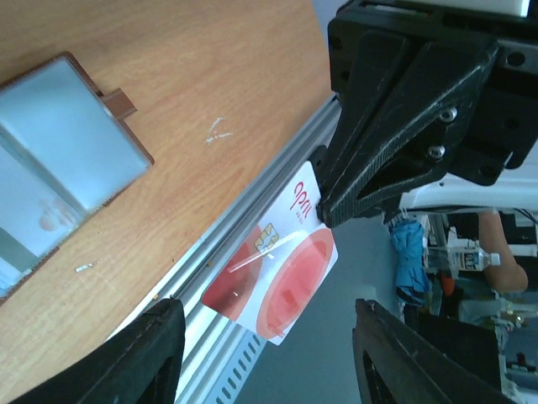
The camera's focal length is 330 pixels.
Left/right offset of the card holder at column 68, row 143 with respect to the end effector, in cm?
Something like 14.2 cm left.
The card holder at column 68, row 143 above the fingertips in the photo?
Yes.
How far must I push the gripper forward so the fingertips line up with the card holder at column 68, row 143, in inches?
5.9 in ahead.
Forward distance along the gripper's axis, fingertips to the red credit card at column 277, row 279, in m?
Approx. 0.028 m.
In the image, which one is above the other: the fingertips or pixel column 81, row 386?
In the image, the fingertips are above pixel column 81, row 386.
